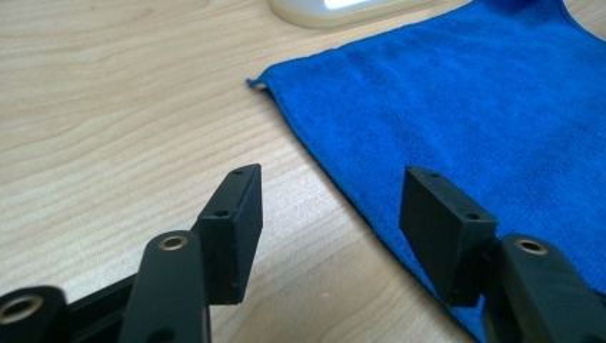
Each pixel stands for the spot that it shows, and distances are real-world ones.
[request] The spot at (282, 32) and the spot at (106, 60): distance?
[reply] It's about 114 mm.
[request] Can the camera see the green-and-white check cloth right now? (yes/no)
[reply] No.
